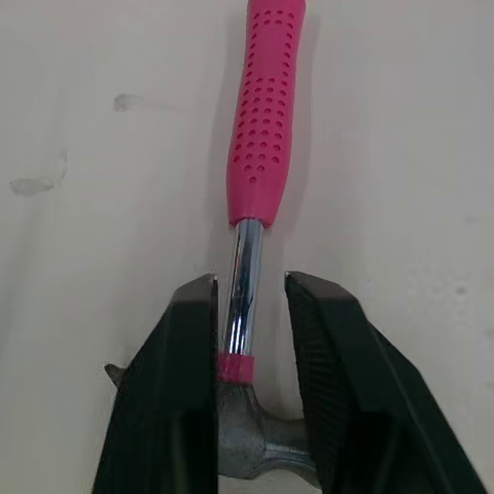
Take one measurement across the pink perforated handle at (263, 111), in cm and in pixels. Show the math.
Actual span: about 2.0 cm
Edges: (237, 108), (292, 115)
Apparent span = sqrt((292 - 237)^2 + (115 - 108)^2) = 55 px
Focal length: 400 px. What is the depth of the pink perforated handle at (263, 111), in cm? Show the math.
Depth = focal length * actual span / apparent span = 400 * 2.0 / 55 = 14.5 cm
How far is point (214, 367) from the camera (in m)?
0.06
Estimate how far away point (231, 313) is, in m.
0.11
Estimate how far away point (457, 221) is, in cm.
13.0
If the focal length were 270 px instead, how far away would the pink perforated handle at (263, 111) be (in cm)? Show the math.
Depth = focal length * actual span / apparent span = 270 * 2.0 / 55 = 9.8 cm
